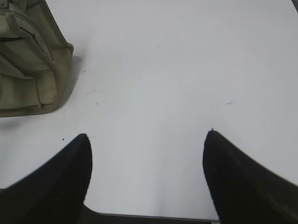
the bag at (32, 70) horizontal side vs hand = left
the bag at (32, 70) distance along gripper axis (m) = 0.282
